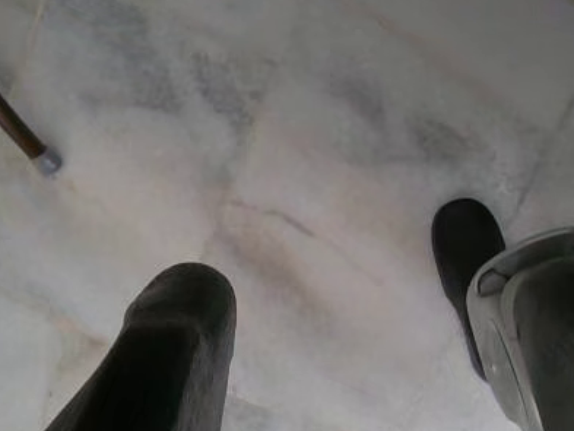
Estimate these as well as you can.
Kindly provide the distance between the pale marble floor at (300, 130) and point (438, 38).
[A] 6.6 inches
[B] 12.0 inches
A
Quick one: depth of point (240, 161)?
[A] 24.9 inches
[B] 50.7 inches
A
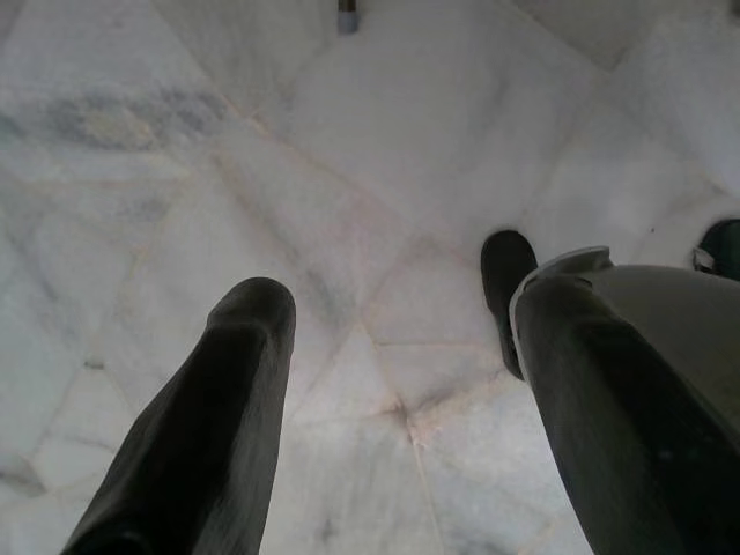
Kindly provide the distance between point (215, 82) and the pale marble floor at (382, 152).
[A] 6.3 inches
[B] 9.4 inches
B
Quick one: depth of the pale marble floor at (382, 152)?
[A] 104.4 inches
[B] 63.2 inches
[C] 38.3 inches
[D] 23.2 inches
D
